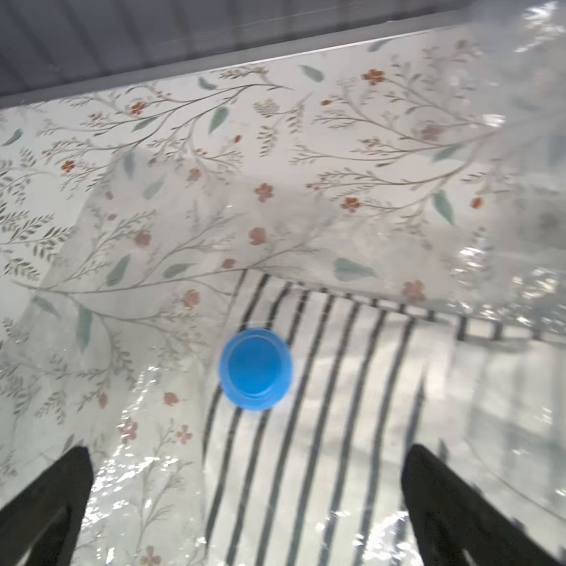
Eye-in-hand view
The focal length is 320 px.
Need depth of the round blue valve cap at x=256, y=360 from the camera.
Around 210 millimeters.
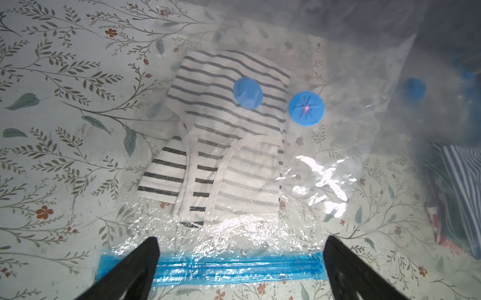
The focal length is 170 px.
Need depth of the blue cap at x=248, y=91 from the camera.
Around 295 millimeters.
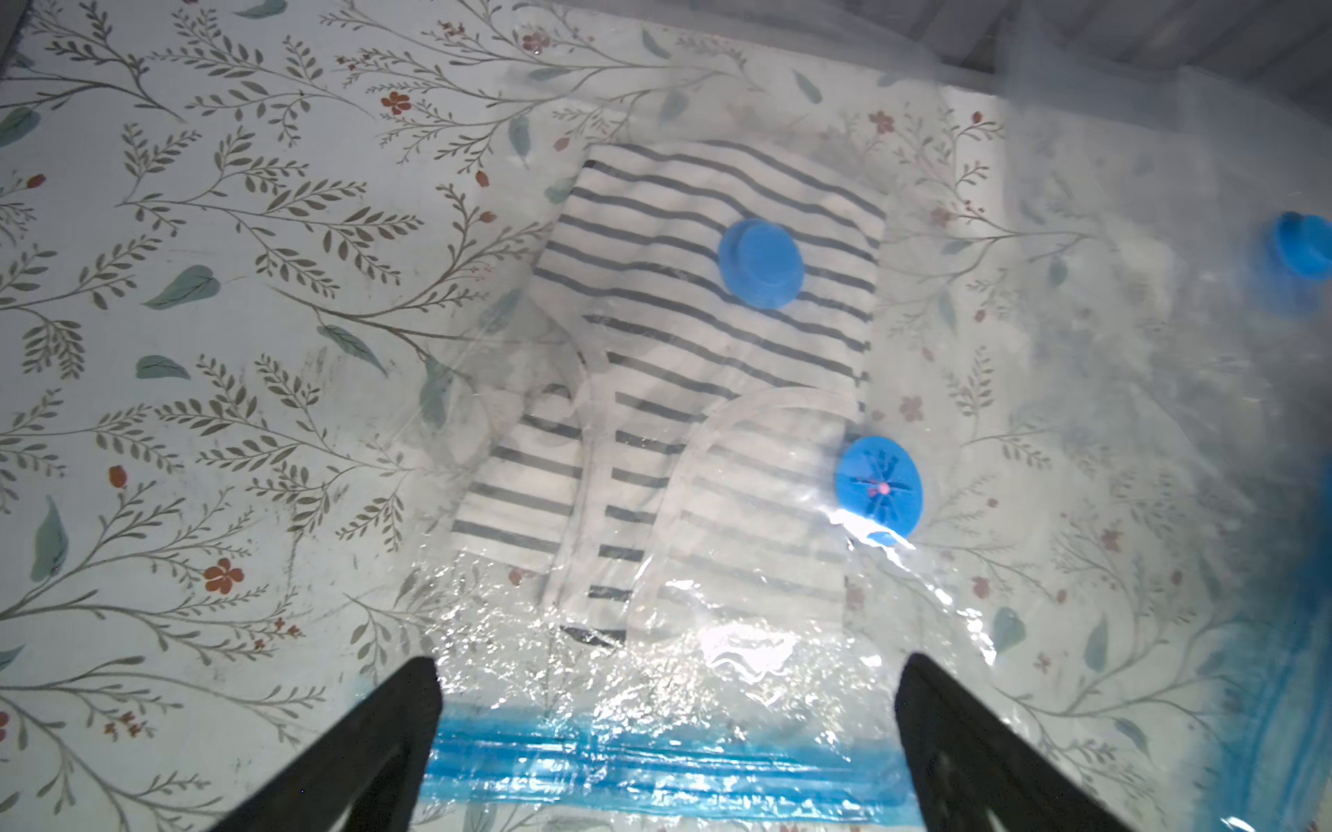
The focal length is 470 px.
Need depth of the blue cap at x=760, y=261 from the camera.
Around 275 millimeters.
